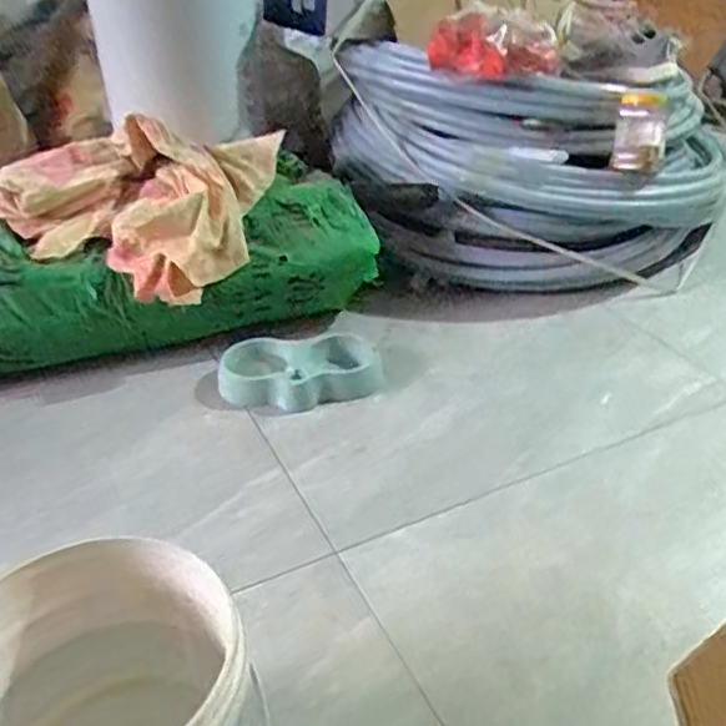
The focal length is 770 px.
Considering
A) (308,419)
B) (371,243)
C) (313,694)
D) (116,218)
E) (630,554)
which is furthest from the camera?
(371,243)

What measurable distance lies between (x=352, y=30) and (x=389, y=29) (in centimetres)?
17.5

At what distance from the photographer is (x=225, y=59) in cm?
243.7

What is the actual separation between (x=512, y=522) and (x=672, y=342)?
0.67 m

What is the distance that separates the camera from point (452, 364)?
1.53 meters

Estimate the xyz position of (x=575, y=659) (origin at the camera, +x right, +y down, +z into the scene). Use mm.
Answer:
(268, 373, 966)

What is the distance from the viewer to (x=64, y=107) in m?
2.17

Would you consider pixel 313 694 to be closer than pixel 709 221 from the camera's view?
Yes

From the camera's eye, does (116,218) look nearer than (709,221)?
Yes

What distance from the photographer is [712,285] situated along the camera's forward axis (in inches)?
69.51

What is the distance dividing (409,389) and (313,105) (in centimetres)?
170.6

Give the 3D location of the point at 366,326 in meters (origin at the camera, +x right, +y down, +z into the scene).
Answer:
(0.007, -0.077, 1.603)

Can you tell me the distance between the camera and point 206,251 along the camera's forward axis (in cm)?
147.6

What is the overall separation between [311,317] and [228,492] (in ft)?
1.82

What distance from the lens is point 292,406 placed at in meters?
1.39

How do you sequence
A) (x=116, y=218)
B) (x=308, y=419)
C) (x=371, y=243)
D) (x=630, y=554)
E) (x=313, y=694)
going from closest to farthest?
(x=313, y=694) < (x=630, y=554) < (x=308, y=419) < (x=116, y=218) < (x=371, y=243)

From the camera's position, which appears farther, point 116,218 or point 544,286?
point 544,286

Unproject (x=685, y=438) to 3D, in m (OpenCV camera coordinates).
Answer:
(0.553, 0.129, 1.316)

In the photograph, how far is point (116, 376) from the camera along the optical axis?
56.92 inches

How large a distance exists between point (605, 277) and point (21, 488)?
1305mm

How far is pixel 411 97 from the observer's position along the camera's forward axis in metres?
1.73

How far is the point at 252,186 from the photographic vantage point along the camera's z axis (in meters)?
1.62

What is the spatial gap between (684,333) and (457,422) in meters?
0.59
